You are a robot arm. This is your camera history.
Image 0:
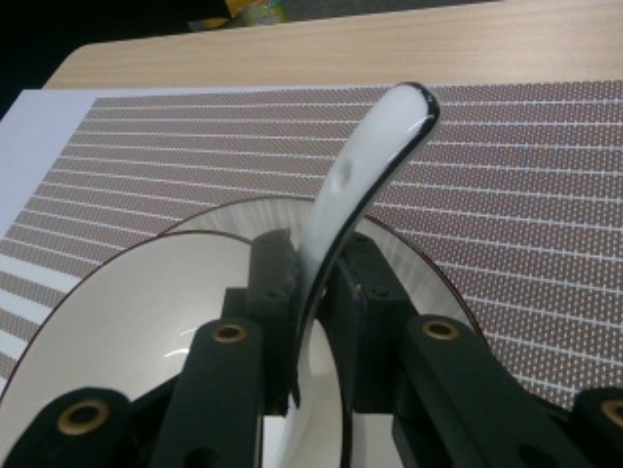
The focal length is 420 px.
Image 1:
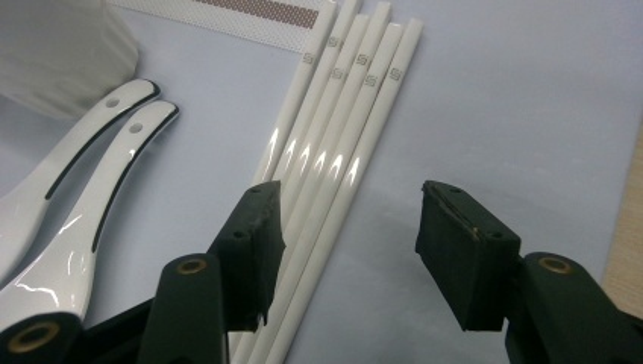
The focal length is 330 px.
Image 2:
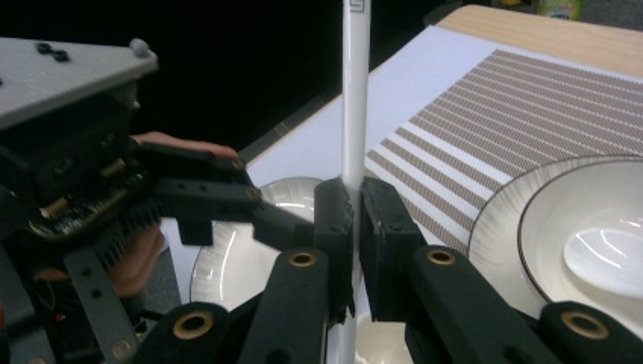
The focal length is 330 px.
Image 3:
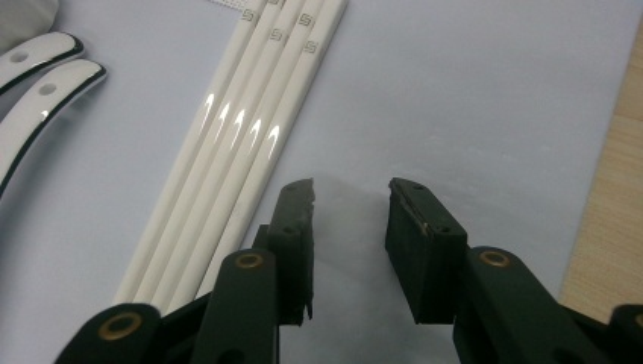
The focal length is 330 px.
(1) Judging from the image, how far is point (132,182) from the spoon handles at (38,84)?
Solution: ~5.2 cm
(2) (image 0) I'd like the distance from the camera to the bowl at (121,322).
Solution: I'd say 15.1 cm.
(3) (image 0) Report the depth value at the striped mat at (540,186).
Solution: I'd estimate 18.9 cm.
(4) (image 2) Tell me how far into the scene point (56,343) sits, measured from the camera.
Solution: 10.6 cm, roughly.
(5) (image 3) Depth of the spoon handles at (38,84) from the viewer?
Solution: Looks like 12.3 cm.
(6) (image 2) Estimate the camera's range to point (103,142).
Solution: Roughly 14.1 cm from the viewpoint.
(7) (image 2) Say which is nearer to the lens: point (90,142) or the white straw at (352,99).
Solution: That's the white straw at (352,99).
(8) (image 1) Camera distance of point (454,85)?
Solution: Point (454,85) sits about 14.3 cm away.
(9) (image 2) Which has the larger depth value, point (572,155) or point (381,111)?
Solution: The more distant is point (381,111).
